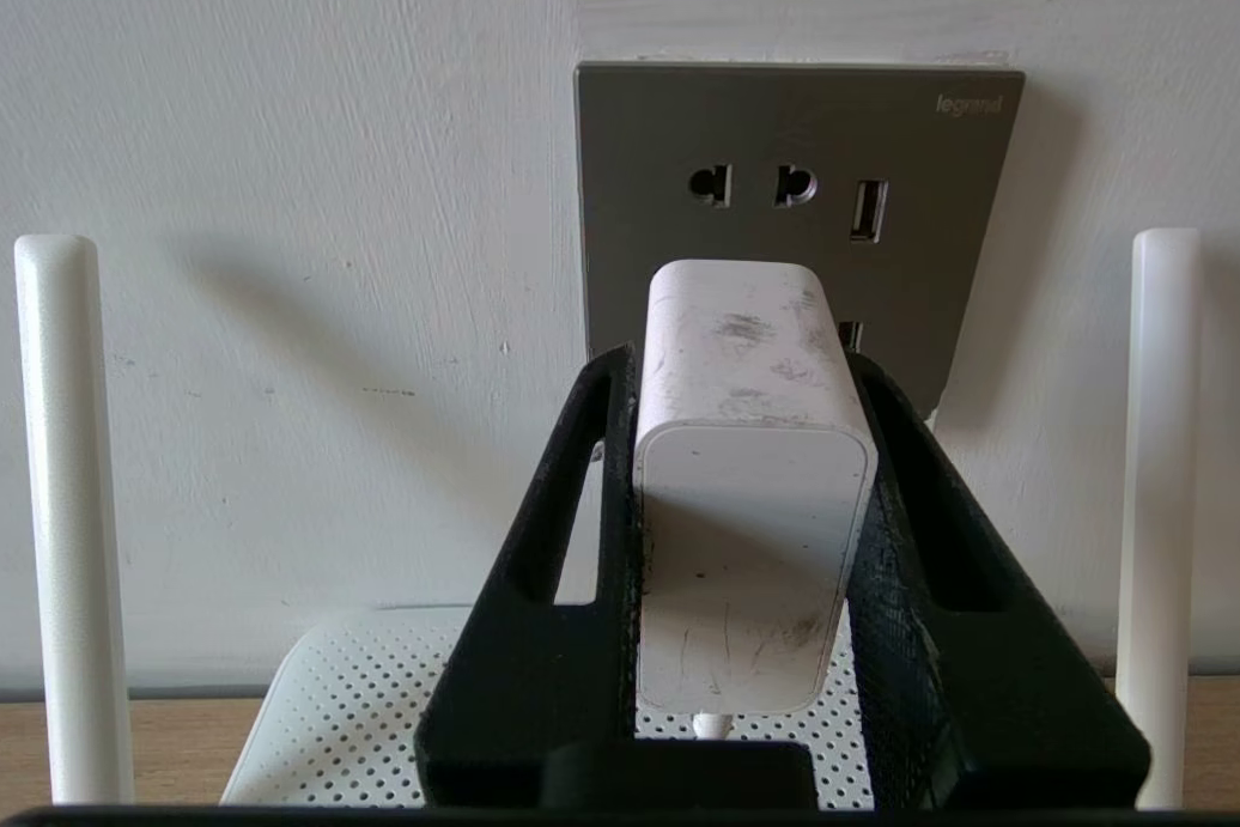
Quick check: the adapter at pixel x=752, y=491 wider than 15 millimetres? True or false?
true
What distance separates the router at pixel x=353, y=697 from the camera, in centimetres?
The depth is 20.5 centimetres.
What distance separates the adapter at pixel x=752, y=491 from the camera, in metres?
About 0.097 metres from the camera.
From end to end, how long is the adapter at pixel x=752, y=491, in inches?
2.8 inches, roughly.
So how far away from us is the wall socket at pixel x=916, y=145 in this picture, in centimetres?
That's 15.9 centimetres.
